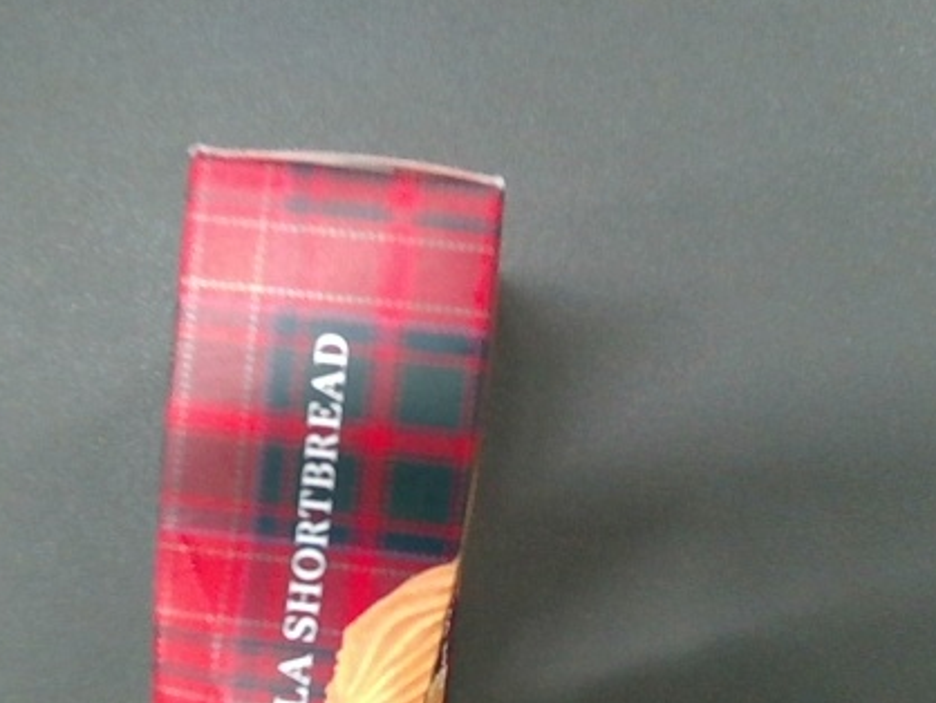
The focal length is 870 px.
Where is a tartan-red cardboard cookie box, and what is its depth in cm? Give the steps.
Position in the image: (337, 274)
Endpoints: (158, 562), (452, 591)
Size in the image = √((452 - 158)² + (591 - 562)²) = 295 px
Actual size ≈ 3.6 cm
Depth = focal length · actual size / size in the image = 870 · 3.6 / 295 = 10.6 cm
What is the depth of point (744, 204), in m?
0.21
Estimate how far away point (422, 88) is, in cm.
20.7
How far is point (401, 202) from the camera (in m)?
0.10
